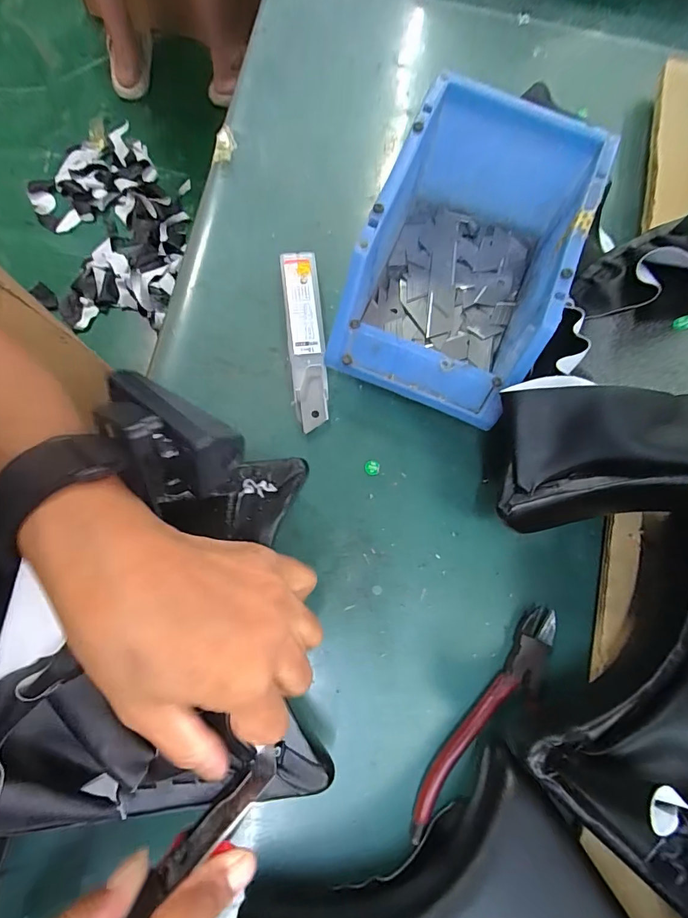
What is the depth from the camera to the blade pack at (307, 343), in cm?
29.7
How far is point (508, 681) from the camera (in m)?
0.253
